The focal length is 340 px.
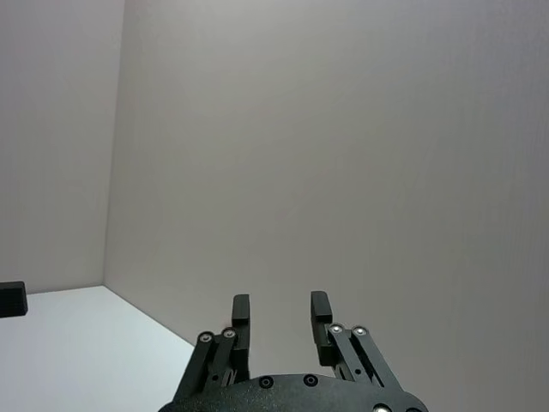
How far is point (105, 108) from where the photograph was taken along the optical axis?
0.782 m

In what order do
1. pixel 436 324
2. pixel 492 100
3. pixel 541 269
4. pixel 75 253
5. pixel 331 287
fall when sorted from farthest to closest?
pixel 75 253, pixel 331 287, pixel 436 324, pixel 492 100, pixel 541 269

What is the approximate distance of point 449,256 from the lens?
1.012ft

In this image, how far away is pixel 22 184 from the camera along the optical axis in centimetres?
68.5

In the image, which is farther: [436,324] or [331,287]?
[331,287]

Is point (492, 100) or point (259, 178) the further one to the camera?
point (259, 178)

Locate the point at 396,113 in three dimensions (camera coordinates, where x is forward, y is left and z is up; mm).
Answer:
(346, -127, 95)

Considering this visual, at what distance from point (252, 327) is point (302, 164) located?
239mm

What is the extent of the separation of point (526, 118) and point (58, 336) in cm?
68.5

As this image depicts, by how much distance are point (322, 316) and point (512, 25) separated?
30.1 cm

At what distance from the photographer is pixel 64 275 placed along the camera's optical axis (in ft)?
2.497

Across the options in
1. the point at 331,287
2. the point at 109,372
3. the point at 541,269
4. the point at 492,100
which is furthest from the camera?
the point at 109,372

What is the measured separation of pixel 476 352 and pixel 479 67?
0.823ft

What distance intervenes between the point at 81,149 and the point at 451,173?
0.750 m

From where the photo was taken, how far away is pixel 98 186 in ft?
2.595

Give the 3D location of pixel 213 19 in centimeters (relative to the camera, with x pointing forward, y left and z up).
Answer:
(56.0, 10.0, 31.2)

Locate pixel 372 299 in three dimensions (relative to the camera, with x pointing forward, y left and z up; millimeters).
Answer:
(358, -106, -99)

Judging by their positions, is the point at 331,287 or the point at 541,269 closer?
the point at 541,269

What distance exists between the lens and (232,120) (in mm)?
518

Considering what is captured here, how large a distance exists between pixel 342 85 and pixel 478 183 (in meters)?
0.182

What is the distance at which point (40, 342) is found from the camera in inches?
20.81

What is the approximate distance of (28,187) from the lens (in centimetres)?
69.2

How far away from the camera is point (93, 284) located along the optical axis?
2.651 feet
